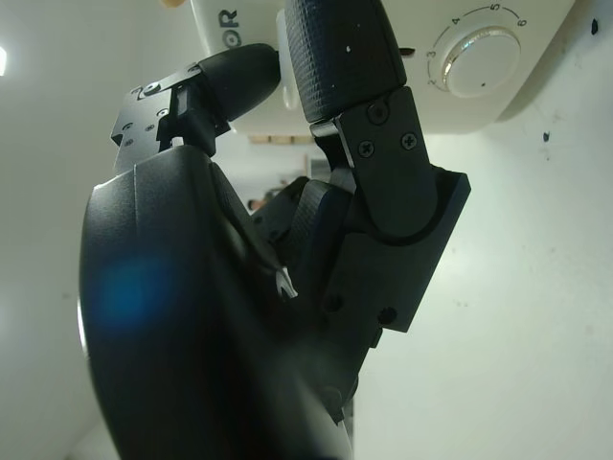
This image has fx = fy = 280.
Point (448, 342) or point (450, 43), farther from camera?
point (448, 342)

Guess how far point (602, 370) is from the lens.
11.5 centimetres

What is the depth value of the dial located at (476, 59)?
11.9 centimetres

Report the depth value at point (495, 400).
18.6 centimetres

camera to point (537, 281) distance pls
15.0 centimetres

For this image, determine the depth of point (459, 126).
16.7 centimetres

